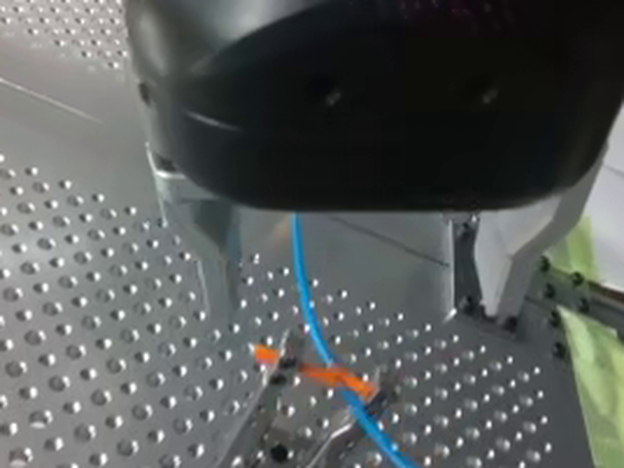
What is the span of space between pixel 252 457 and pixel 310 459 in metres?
0.017

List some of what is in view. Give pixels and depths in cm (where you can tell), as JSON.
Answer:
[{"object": "blue cable", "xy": [306, 289]}, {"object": "metal fork clip", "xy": [278, 455], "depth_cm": 20.5}]

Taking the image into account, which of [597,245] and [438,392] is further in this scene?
[597,245]

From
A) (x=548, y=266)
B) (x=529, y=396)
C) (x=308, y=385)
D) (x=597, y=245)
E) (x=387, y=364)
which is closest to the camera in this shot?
(x=308, y=385)

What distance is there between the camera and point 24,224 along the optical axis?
0.387 metres

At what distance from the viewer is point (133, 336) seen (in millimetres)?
365

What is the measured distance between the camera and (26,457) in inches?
11.79

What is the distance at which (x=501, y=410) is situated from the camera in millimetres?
425

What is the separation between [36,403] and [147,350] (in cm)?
6.1

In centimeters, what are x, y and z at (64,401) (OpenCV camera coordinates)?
(-11.4, 7.7, 32.2)

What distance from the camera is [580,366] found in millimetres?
482

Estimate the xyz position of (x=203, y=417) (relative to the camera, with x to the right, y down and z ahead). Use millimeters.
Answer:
(-54, 91, 348)

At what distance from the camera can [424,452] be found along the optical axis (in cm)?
37.9

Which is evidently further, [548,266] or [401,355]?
[548,266]

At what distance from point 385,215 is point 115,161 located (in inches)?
7.71

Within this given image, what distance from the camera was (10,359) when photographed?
0.326 m

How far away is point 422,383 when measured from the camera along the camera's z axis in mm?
416

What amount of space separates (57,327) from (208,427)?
9.0cm
